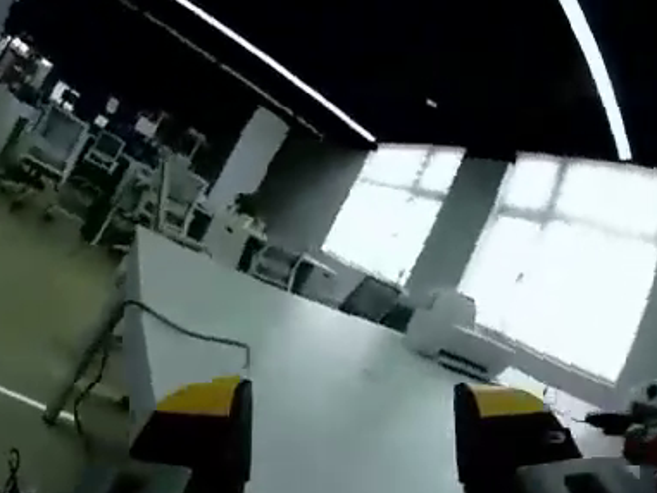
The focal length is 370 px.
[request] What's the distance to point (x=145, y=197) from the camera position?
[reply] Around 270 centimetres
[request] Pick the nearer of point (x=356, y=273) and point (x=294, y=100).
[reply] Point (x=356, y=273)
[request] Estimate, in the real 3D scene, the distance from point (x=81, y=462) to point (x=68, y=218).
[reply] Around 292 centimetres
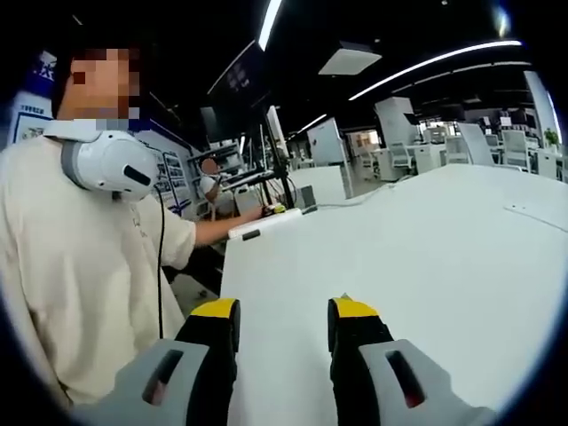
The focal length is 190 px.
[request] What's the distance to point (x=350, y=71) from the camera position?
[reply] Around 261 centimetres
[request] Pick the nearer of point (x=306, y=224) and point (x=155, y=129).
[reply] Point (x=306, y=224)
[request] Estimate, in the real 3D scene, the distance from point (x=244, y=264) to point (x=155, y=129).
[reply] Around 376 centimetres
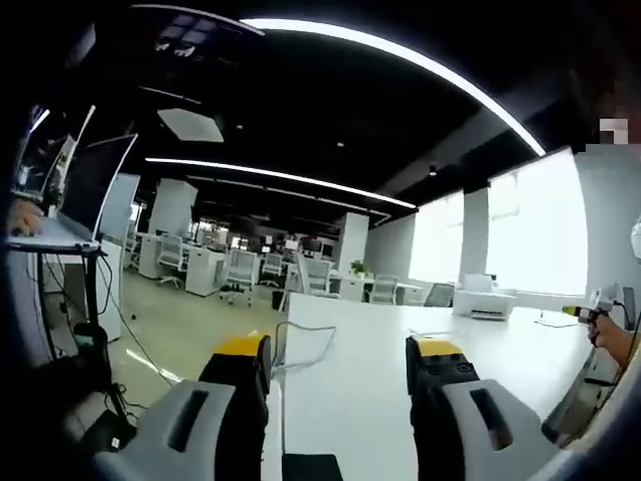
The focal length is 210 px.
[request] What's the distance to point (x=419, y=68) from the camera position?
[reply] Around 134 centimetres
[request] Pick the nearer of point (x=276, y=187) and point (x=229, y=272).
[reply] Point (x=229, y=272)
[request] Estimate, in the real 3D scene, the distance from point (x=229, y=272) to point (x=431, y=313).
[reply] Around 297 centimetres
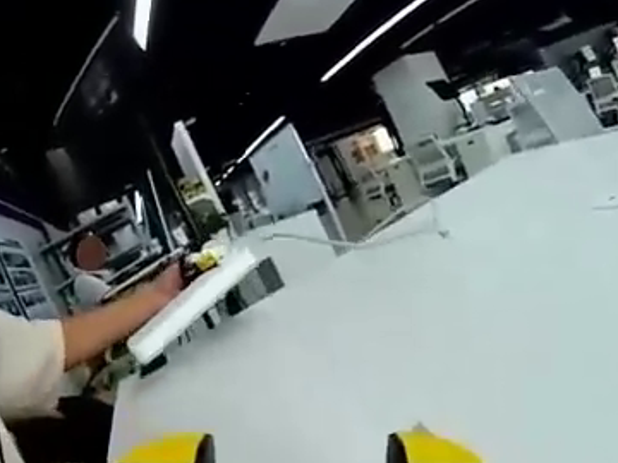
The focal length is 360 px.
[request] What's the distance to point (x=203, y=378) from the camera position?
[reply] Around 38 centimetres
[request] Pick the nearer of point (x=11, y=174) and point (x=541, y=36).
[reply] Point (x=11, y=174)
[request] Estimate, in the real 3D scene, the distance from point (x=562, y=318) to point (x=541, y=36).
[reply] Around 665 centimetres
